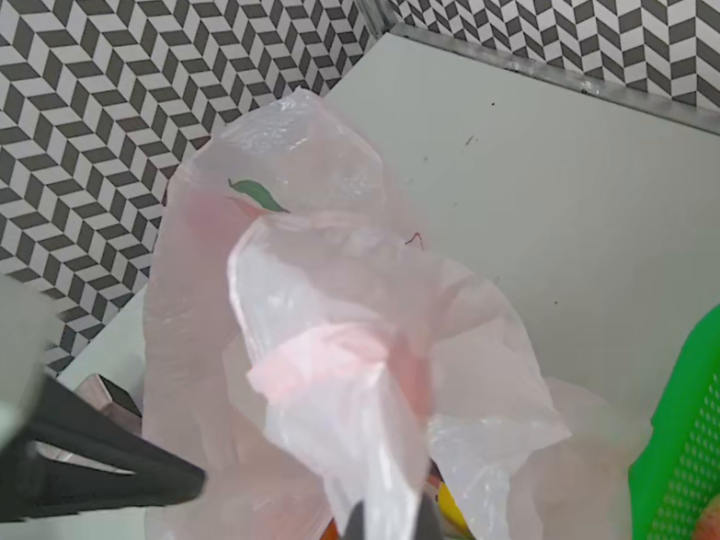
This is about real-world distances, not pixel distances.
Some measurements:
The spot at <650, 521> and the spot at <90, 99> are 25 in apart.
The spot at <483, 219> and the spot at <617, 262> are 5 in apart.
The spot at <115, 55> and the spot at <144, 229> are 8 in apart.
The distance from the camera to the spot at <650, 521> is 13 in.
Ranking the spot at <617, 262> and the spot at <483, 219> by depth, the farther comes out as the spot at <483, 219>.
